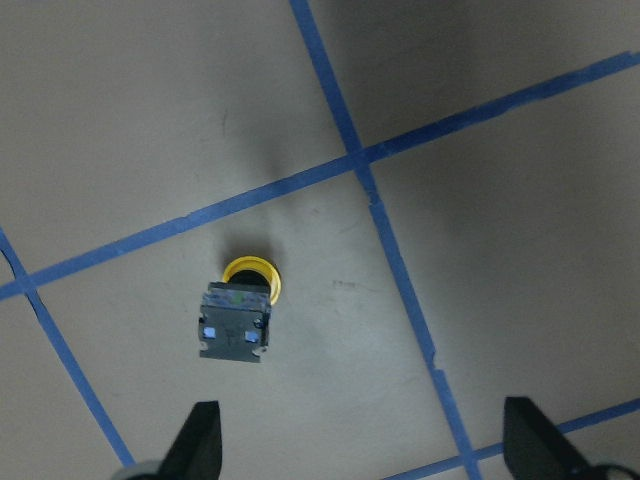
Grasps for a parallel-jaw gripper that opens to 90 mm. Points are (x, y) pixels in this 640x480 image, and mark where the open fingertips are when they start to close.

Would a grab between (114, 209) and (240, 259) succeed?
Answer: No

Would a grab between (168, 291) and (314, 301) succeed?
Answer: Yes

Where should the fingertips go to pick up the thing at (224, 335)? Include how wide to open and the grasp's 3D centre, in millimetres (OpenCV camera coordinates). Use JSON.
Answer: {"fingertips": [[190, 305], [292, 311]], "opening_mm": 59, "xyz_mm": [-47, 39, 268]}

